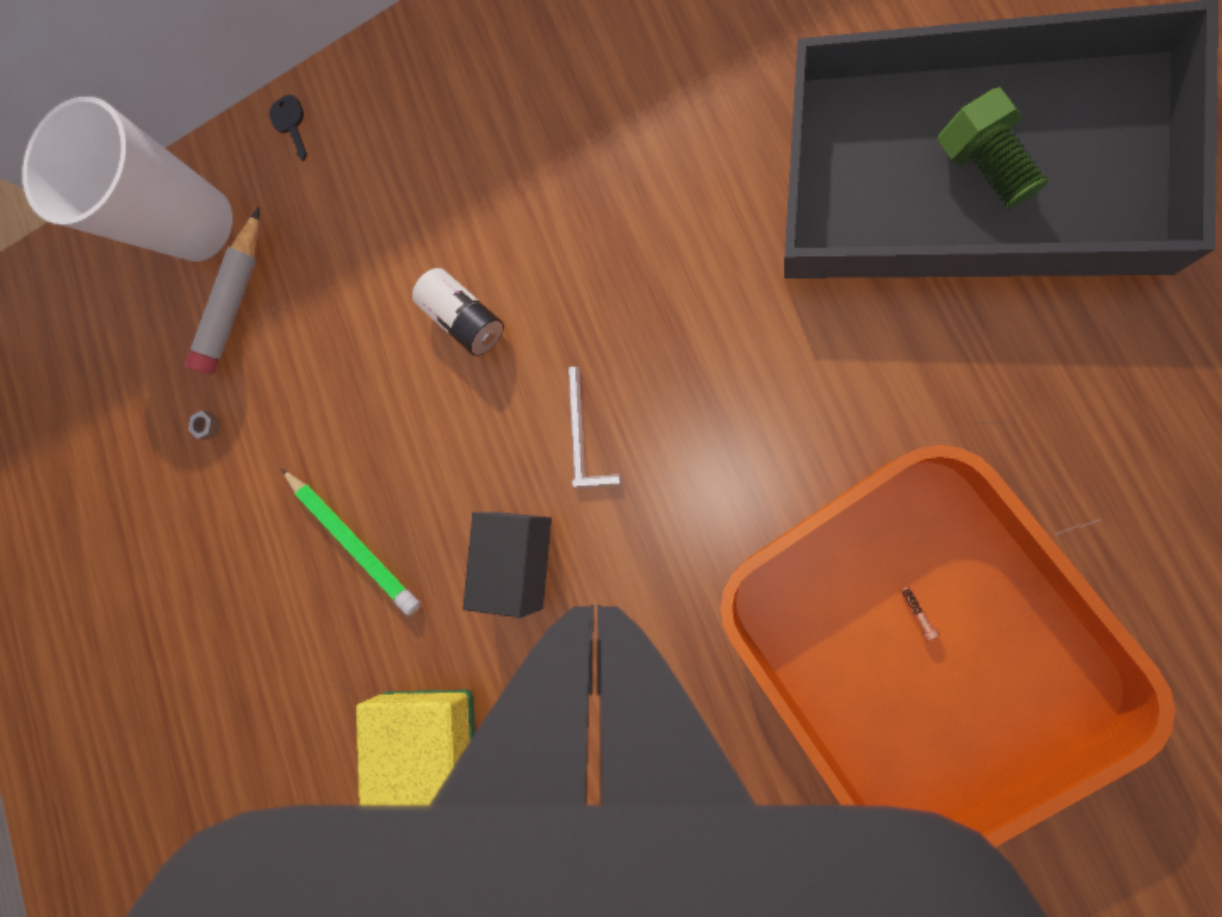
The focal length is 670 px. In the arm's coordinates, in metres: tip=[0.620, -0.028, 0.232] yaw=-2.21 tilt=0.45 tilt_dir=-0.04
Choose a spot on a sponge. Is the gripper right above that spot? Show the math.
Sponge: at (411, 742)
Where the gripper would land: (696, 567)
Gap right in the image: about -0.147 m
Gap up in the image: about -0.093 m
Image right, in the arm's axes = (cos(yaw), sin(yaw)) = (cos(-2.21), sin(-2.21)) = (-0.597, -0.803)
Image up, in the arm's axes = (-sin(yaw), cos(yaw)) = (0.803, -0.597)
Move = gap right * image right + gap up * image up = -0.147 * (-0.597, -0.803) + (-0.093) * (0.803, -0.597) = (0.013, 0.174) m
Target = tip + move = (0.620, -0.028) + (0.013, 0.174) = (0.633, 0.146) m
Distance to move = sqrt(0.013^2 + 0.174^2) = 0.174 m
Lined up (within 0.02 m)? 0.174 >= 0.02, so no
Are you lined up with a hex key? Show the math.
Hex key: at (579, 440)
Where the gripper would land: (696, 567)
Gap right in the image: about -0.064 m
Gap up in the image: about 0.069 m
Image right, in the arm's axes = (cos(yaw), sin(yaw)) = (cos(-2.21), sin(-2.21)) = (-0.597, -0.803)
Image up, in the arm's axes = (-sin(yaw), cos(yaw)) = (0.803, -0.597)
Move = gap right * image right + gap up * image up = -0.064 * (-0.597, -0.803) + 0.069 * (0.803, -0.597) = (0.094, 0.010) m
Target = tip + move = (0.620, -0.028) + (0.094, 0.010) = (0.714, -0.018) m
Distance to move = sqrt(0.094^2 + 0.010^2) = 0.095 m
Lined up (within 0.02 m)? 0.095 >= 0.02, so no
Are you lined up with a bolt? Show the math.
Bolt: at (920, 615)
Where the gripper would land: (696, 567)
Gap right in the image: about 0.107 m
Gap up in the image: about -0.019 m
Image right, in the arm's axes = (cos(yaw), sin(yaw)) = (cos(-2.21), sin(-2.21)) = (-0.597, -0.803)
Image up, in the arm's axes = (-sin(yaw), cos(yaw)) = (0.803, -0.597)
Move = gap right * image right + gap up * image up = 0.107 * (-0.597, -0.803) + (-0.019) * (0.803, -0.597) = (-0.079, -0.075) m
Target = tip + move = (0.620, -0.028) + (-0.079, -0.075) = (0.541, -0.103) m
Distance to move = sqrt((-0.079)^2 + (-0.075)^2) = 0.109 m
Lined up (within 0.02 m)? 0.109 >= 0.02, so no
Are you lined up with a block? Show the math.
Block: at (506, 564)
Where the gripper would land: (696, 567)
Gap right in the image: about -0.094 m
Gap up in the image: about 0.002 m
Image right, in the arm's axes = (cos(yaw), sin(yaw)) = (cos(-2.21), sin(-2.21)) = (-0.597, -0.803)
Image up, in the arm's axes = (-sin(yaw), cos(yaw)) = (0.803, -0.597)
Move = gap right * image right + gap up * image up = -0.094 * (-0.597, -0.803) + 0.002 * (0.803, -0.597) = (0.058, 0.074) m
Target = tip + move = (0.620, -0.028) + (0.058, 0.074) = (0.678, 0.046) m
Distance to move = sqrt(0.058^2 + 0.074^2) = 0.094 m
Lined up (within 0.02 m)? 0.094 >= 0.02, so no
